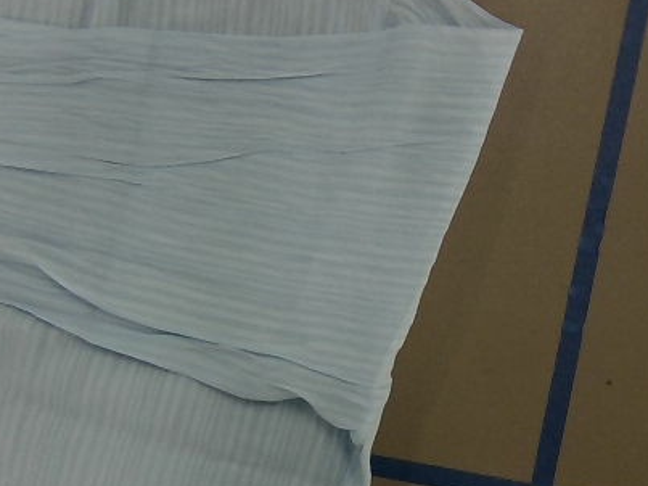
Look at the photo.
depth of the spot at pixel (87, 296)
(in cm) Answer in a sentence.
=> The spot at pixel (87, 296) has a depth from the camera of 33.3 centimetres.
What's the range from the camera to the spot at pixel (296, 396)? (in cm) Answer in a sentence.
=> From where the picture was taken, the spot at pixel (296, 396) is about 32.7 centimetres away.
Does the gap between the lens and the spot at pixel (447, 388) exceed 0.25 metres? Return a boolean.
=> True
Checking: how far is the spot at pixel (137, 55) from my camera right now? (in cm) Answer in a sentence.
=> The camera sees the spot at pixel (137, 55) at a depth of 33.8 centimetres.
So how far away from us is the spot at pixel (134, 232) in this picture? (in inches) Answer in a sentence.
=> From the lens, the spot at pixel (134, 232) is about 13.2 inches away.
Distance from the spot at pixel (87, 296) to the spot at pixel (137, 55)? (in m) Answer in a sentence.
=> The Euclidean distance from the spot at pixel (137, 55) to the spot at pixel (87, 296) measures 0.110 metres.
